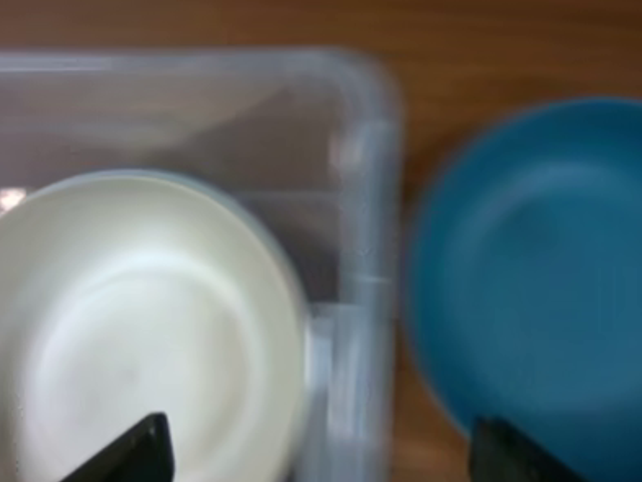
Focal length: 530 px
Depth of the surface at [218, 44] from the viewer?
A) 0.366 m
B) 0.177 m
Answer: A)
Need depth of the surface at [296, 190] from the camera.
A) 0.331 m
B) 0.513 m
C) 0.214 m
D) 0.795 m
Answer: A)
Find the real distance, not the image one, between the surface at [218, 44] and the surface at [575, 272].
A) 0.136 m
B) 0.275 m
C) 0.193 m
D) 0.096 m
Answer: B)
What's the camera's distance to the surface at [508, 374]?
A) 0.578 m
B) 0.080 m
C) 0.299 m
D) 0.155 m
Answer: C)
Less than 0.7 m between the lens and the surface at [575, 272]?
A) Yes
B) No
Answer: A)
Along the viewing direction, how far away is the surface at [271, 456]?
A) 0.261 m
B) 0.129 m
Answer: A)
